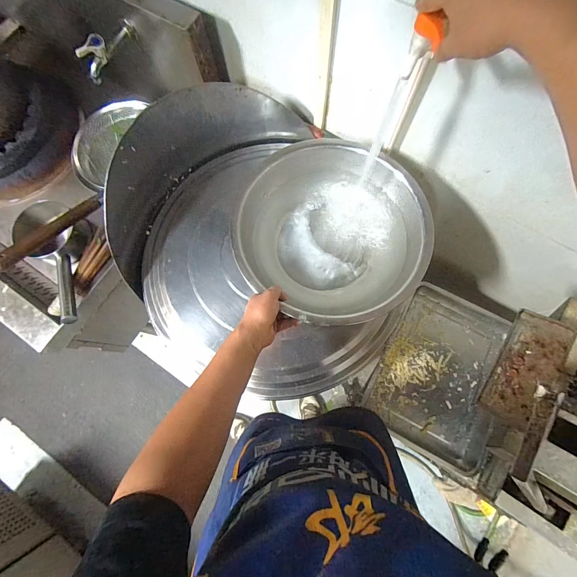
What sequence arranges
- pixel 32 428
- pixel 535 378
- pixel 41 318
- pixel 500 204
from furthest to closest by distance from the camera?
pixel 32 428 > pixel 41 318 > pixel 500 204 > pixel 535 378

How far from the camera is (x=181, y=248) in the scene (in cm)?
71.1

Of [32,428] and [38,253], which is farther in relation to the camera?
[32,428]

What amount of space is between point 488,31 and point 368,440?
0.584 meters

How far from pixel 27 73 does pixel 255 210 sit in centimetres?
85.9

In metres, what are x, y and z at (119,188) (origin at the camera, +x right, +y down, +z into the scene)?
(-0.352, -0.208, 0.629)

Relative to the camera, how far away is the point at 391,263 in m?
0.649

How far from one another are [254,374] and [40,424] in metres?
1.546

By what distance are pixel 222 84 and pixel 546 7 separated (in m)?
0.576

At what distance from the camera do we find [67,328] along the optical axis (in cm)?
77.9

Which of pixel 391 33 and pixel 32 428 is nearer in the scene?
pixel 391 33

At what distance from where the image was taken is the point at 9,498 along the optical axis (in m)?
1.227

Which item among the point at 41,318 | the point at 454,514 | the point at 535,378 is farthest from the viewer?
the point at 454,514

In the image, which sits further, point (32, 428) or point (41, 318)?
point (32, 428)

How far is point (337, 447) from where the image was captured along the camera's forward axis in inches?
18.81

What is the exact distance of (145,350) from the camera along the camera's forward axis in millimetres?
1560

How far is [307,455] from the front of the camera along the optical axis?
44.7 centimetres

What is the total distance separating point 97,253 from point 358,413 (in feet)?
2.661

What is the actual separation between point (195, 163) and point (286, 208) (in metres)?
0.297

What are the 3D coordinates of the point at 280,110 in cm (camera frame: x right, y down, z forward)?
(-2.0, -42.0, 70.9)

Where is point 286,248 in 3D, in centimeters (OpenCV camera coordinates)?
(-0.5, -9.1, 68.0)

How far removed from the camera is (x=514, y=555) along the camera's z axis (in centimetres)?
123.8

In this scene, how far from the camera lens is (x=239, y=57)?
751 millimetres
